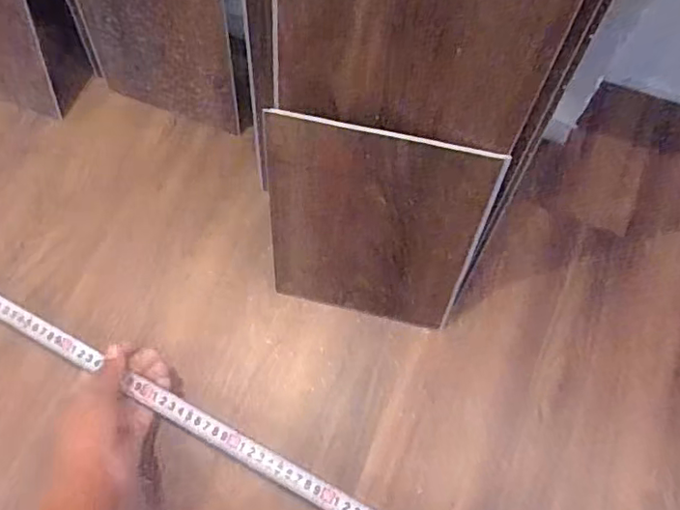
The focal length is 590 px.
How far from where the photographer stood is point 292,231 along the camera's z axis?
1.825 ft

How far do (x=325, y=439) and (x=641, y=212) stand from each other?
0.44m

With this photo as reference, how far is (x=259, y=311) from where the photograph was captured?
2.133 feet

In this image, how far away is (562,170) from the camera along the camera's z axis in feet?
2.29

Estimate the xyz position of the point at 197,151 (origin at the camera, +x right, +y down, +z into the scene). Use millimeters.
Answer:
(-174, -127, 718)

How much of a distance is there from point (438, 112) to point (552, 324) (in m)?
0.33

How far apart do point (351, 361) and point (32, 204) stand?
41.8 centimetres

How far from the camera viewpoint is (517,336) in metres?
0.64

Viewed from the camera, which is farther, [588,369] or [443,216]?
[588,369]

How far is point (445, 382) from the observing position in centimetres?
62.4

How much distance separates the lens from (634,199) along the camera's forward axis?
2.254 ft

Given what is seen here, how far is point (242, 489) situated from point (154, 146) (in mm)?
412

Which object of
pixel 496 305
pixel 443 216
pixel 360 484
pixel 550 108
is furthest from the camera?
pixel 496 305

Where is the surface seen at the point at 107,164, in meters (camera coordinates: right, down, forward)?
(-0.281, -0.109, 0.712)

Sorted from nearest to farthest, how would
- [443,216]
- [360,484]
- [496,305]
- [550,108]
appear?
[550,108]
[443,216]
[360,484]
[496,305]

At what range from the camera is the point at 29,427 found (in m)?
0.61

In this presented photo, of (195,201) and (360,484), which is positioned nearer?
(360,484)

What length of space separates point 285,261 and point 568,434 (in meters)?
0.34

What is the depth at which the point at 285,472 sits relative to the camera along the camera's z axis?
0.54 meters

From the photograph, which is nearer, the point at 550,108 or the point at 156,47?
the point at 550,108

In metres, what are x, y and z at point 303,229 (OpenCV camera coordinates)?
(-0.034, -0.024, 0.551)

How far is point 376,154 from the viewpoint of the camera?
18.03 inches

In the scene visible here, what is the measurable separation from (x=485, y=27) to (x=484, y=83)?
40 millimetres
